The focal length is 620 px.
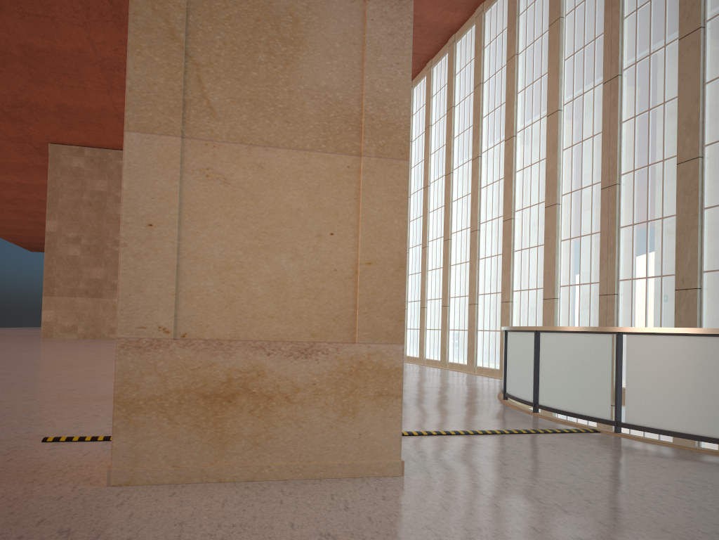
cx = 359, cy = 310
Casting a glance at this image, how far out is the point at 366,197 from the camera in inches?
270

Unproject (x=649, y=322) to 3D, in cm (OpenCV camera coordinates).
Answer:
(855, 34, 1830)

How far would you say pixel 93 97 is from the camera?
43.7 meters

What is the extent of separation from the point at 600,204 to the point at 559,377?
10791 millimetres

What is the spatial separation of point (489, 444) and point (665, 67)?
14523 mm

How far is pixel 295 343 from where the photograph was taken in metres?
6.62

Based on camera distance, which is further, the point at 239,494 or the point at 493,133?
the point at 493,133

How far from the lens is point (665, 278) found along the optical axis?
58.2 feet

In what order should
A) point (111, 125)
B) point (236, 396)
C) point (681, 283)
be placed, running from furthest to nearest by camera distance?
1. point (111, 125)
2. point (681, 283)
3. point (236, 396)

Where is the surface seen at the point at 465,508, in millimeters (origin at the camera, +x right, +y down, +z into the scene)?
(970, 1807, 5701)

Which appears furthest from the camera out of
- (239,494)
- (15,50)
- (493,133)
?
(15,50)

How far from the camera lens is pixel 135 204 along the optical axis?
623 centimetres

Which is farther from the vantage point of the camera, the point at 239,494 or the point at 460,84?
the point at 460,84

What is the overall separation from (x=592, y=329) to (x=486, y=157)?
780 inches

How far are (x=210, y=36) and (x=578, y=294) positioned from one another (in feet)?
58.9

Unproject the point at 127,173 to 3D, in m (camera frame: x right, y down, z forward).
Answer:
(-2.32, -1.37, 6.22)

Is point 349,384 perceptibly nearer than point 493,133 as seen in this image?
Yes

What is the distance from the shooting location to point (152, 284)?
626 centimetres

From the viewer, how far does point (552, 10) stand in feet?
77.7

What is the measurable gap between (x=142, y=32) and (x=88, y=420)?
20.8 ft

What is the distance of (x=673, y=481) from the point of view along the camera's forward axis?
23.0ft

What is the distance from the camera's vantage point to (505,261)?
26.6m

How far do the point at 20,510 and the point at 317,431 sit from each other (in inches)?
111
